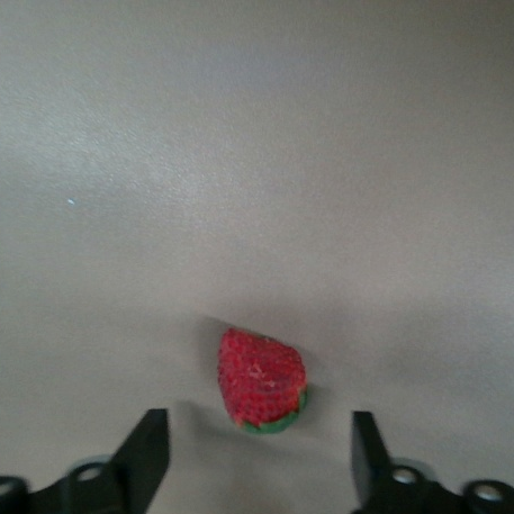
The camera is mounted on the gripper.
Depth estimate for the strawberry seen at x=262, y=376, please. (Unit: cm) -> I'd estimate 14.8cm.
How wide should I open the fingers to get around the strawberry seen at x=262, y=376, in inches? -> 1.2in, roughly.
